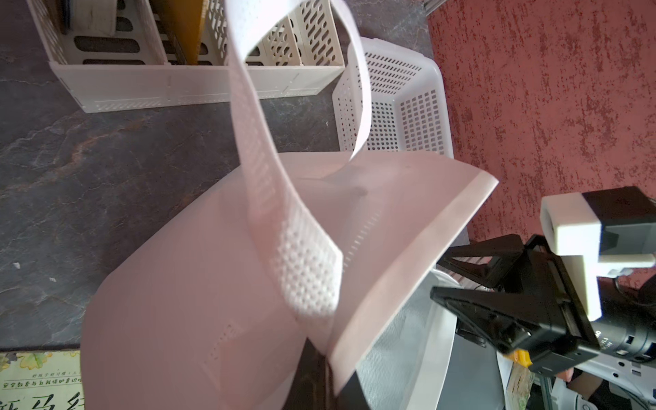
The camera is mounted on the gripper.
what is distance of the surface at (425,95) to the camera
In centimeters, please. Approximately 50.5 centimeters.
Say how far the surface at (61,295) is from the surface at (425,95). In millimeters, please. My estimate is 643 millimeters.
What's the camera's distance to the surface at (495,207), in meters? The depth is 0.714 meters.
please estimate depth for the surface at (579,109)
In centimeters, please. The camera is 52.8 centimeters from the surface at (579,109).
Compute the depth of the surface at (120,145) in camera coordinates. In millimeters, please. That's 273 millimeters.
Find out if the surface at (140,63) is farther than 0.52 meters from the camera No.
